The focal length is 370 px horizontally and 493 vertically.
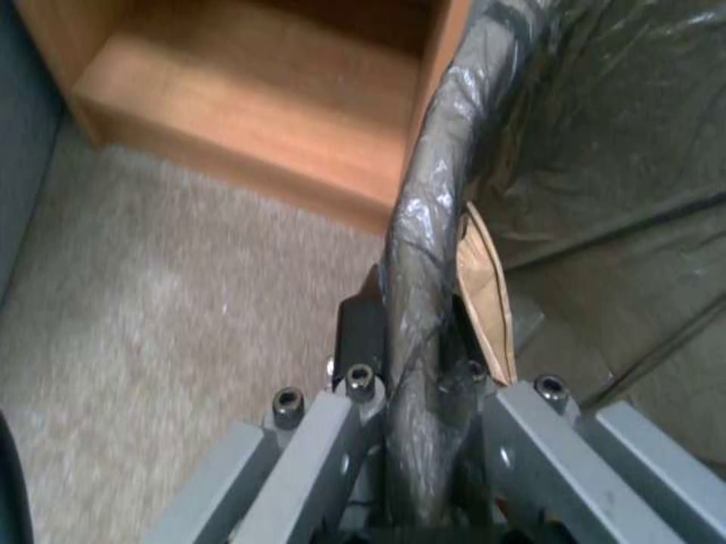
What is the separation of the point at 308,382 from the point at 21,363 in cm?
26.3

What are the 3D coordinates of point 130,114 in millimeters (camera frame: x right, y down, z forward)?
(-249, -130, 394)

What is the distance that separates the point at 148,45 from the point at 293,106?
0.576 feet

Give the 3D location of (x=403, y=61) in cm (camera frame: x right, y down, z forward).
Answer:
(5.6, -21.9, 50.3)

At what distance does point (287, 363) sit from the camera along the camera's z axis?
0.377m

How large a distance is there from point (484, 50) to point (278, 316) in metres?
0.310

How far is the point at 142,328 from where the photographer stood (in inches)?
14.46

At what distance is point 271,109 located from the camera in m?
0.426

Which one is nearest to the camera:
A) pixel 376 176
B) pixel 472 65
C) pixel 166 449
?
pixel 472 65

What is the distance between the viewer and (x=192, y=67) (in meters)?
0.427

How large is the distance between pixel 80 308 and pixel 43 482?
12.1 cm

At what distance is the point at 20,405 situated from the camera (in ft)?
1.066

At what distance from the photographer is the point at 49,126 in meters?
0.411

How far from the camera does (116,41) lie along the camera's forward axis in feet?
1.374

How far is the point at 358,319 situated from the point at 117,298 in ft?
1.159

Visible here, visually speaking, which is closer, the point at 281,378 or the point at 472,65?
the point at 472,65

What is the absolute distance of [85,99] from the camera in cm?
39.4

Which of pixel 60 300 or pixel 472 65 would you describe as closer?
pixel 472 65

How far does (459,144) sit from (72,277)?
1.366 feet

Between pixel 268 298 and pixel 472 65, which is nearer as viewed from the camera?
pixel 472 65

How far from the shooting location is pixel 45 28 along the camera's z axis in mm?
353

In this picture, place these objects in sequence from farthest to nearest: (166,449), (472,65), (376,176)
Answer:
(376,176) → (166,449) → (472,65)

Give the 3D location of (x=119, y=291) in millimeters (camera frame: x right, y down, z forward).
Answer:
(-250, 12, 377)
